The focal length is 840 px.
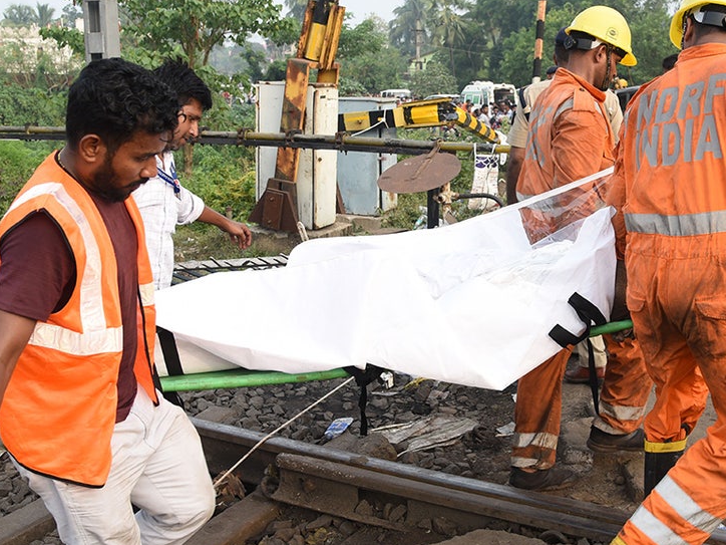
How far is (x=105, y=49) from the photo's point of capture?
654 centimetres

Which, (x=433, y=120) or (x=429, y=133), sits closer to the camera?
(x=433, y=120)

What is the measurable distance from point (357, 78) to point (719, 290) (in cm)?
4951

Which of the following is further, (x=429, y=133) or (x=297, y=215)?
(x=429, y=133)

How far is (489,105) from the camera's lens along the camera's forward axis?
29.3 m

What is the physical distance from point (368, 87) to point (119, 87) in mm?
51120

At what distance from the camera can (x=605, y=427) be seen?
4.06 meters

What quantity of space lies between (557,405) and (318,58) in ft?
22.3

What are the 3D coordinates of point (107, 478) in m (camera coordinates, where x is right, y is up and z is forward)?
(-0.71, -0.58, 2.44)

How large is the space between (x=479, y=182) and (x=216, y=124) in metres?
9.15

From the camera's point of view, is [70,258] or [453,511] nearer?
[70,258]

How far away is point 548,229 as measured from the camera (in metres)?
3.72

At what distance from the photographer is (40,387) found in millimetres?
2315

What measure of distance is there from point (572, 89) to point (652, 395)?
2.10 metres

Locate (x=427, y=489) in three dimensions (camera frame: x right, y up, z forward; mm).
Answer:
(279, -927, 3570)

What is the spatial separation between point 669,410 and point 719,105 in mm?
1137

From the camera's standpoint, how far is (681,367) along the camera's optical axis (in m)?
3.01

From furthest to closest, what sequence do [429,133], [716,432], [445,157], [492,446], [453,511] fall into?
1. [429,133]
2. [445,157]
3. [492,446]
4. [453,511]
5. [716,432]

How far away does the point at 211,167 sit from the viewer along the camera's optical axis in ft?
61.6

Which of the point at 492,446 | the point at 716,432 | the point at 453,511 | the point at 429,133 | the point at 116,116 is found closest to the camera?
the point at 116,116

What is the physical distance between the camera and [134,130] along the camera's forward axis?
89.3 inches

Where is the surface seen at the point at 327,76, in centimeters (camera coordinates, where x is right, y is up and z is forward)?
(-40, 226, 975)

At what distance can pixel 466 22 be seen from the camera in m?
76.1
